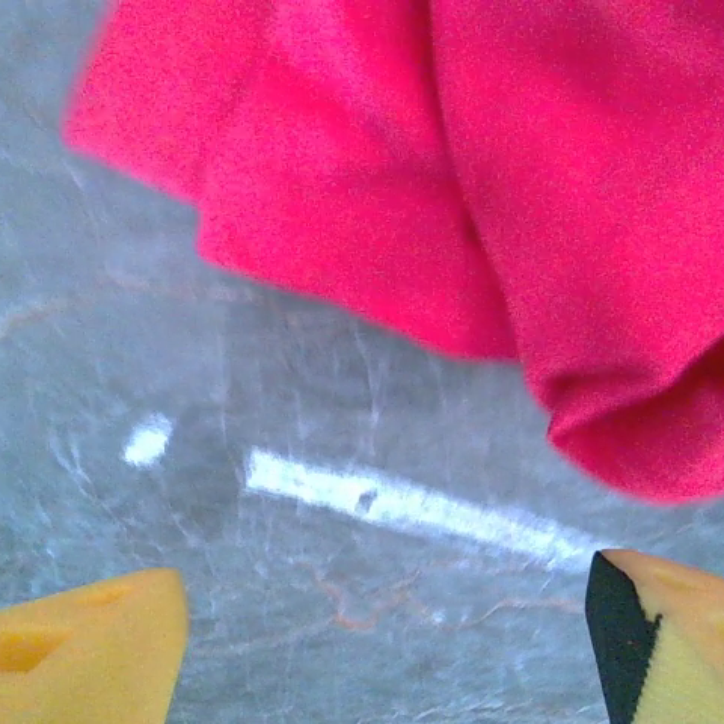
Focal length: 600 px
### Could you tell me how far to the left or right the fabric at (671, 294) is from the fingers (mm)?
Right: 52 mm.

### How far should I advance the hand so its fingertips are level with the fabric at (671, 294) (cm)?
Around 3.3 cm.

